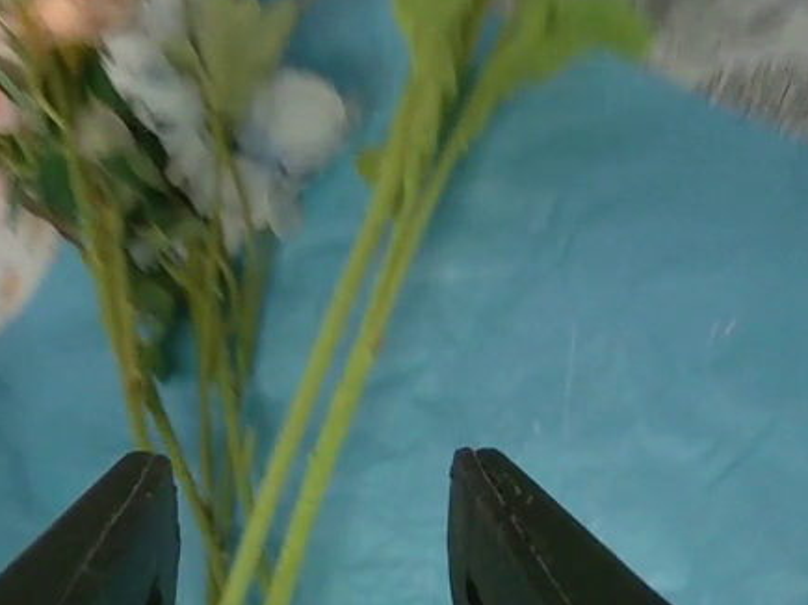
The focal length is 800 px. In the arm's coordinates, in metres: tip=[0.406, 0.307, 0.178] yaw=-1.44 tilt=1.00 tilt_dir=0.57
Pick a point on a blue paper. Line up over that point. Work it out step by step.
Blue paper: pixel (755, 334)
Going straight down, the gripper lands at: (664, 536)
Offset right in the picture ~ 0.032 m
Offset up in the picture ~ 0.050 m
Picture right, in the arm's axes = (cos(yaw), sin(yaw)) = (cos(-1.44), sin(-1.44)) = (0.130, -0.991)
Picture up, in the arm's axes = (-sin(yaw), cos(yaw)) = (0.991, 0.130)
Move = offset right * picture right + offset up * picture up = 0.032 * (0.130, -0.991) + 0.050 * (0.991, 0.130) = (0.054, -0.025) m
Goal = tip + move = (0.406, 0.307) + (0.054, -0.025) = (0.460, 0.282) m
Distance to move = sqrt(0.054**2 + (-0.025)**2) = 0.060 m
Already lined up (within 0.02 m)? 0.060 >= 0.02, so no
